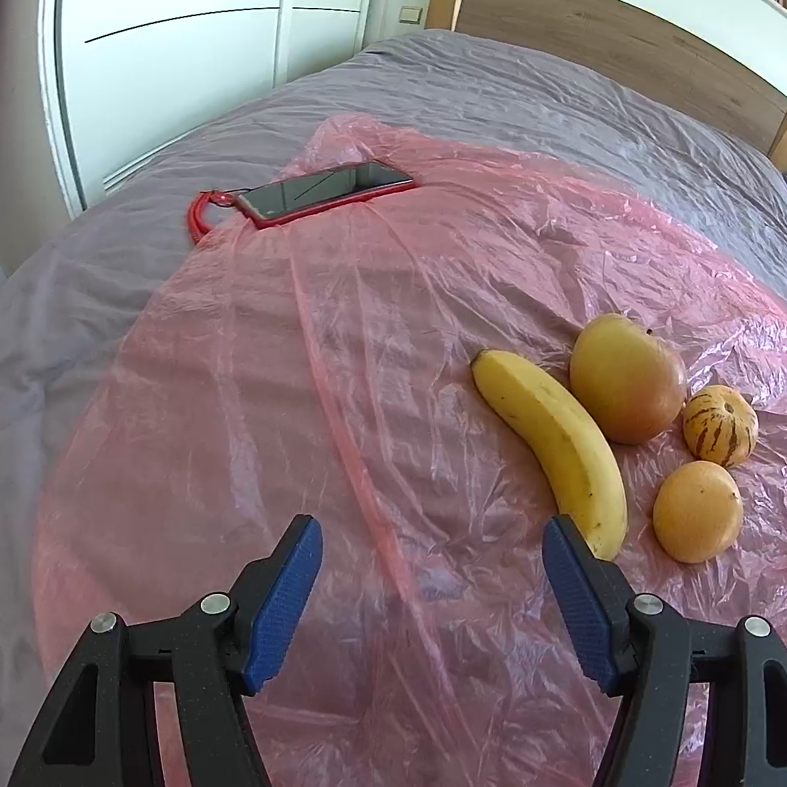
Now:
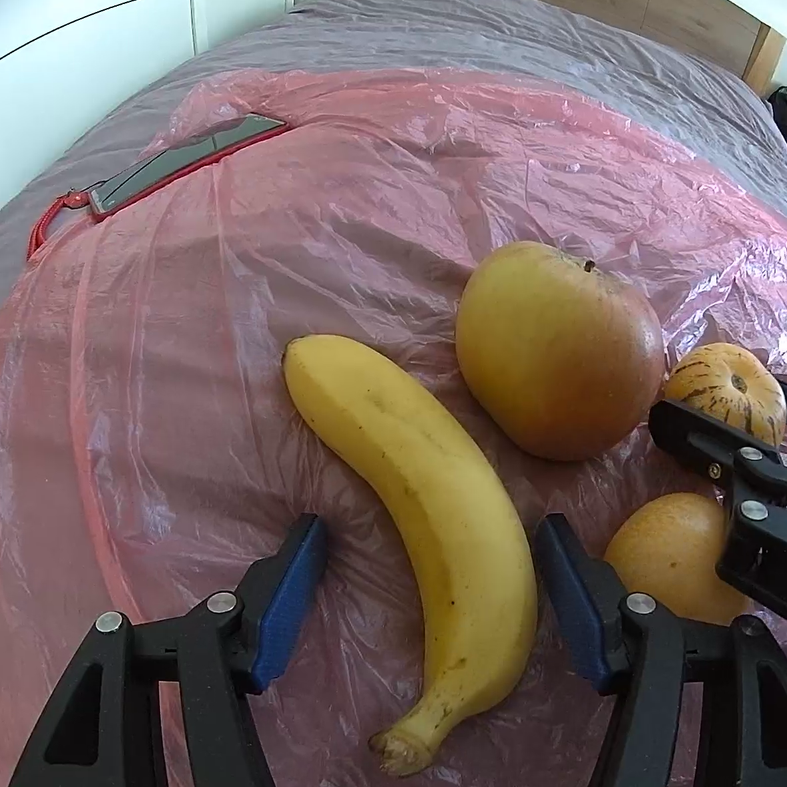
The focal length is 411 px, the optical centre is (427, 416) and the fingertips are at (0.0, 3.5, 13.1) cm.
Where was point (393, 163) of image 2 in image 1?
[515, 239]
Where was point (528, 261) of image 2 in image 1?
[619, 326]
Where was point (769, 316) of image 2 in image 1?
[755, 373]
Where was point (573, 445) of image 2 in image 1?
[635, 431]
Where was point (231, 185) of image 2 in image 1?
[401, 230]
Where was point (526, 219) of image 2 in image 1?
[604, 295]
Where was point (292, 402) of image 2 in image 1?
[476, 386]
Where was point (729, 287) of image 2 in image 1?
[729, 351]
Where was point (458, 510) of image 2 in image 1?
[590, 449]
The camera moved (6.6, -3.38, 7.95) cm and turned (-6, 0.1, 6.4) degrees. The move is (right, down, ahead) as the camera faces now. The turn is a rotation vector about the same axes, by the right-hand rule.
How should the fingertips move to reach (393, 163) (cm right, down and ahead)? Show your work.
Same point in image 1: (515, 239)
Lens distortion: too large to triangulate
Depth ≈ 18.4 cm
Right of the camera ≈ -1.8 cm
Down from the camera ≈ -13.1 cm
Offset = (right, down, depth) - fingertips = (-1.8, -13.1, 18.4) - (0.0, 3.5, 13.1) = (-1.8, -16.6, 5.3) cm
Between the fingers? no
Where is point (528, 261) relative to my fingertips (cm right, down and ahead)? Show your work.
Same point in image 1: (619, 326)
Lens distortion: too large to triangulate
Depth ≈ 11.2 cm
Right of the camera ≈ 3.0 cm
Down from the camera ≈ -4.5 cm
Offset = (right, down, depth) - fingertips = (3.0, -4.5, 11.2) - (0.0, 3.5, 13.1) = (3.0, -8.0, -1.9) cm
Between the fingers? no
